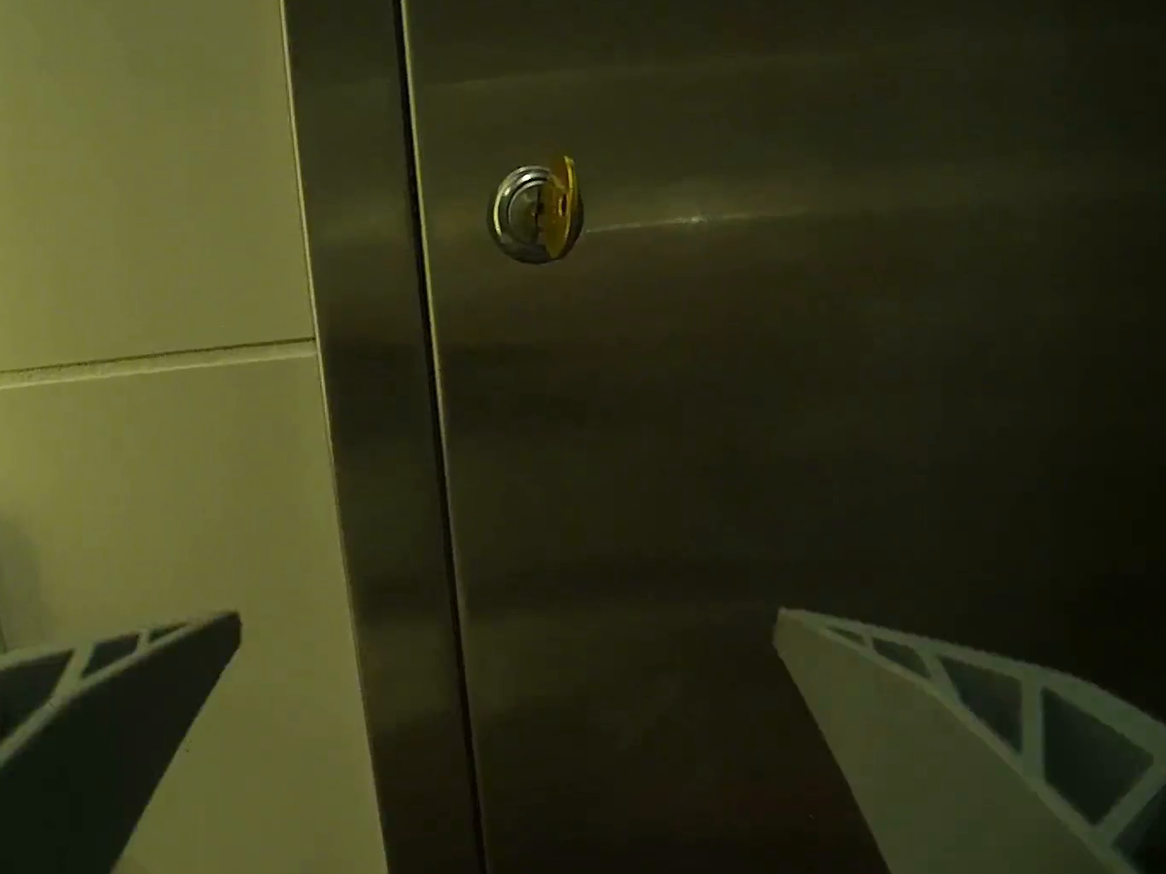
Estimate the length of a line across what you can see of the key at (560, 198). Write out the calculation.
True size: about 2.4 cm
Endpoints: (560, 156), (560, 258)
Size in the image = 258 - 156 = 102 px
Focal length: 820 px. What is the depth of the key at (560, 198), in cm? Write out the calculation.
Distance from the camera = focal length * true size / size in the image = 820 * 2.4 / 102 = 19.3 cm
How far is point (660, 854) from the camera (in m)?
0.23
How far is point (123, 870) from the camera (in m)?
0.20
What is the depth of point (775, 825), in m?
0.24
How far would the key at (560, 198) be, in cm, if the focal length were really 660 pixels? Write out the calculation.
Distance from the camera = focal length * true size / size in the image = 660 * 2.4 / 102 = 15.5 cm
